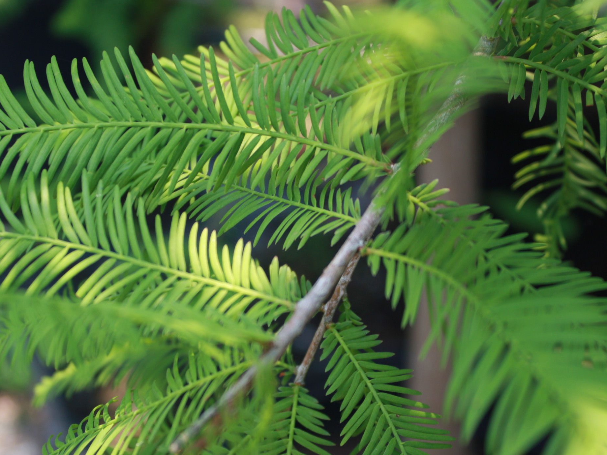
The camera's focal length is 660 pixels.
the brown branch at (326, 320) long side ... 3.2 centimeters
the brown branch at (326, 320) depth estimate ... 14.4 centimeters
range the brown branch at (326, 320) to the green leaflet at (562, 182) ... 10.7 centimeters
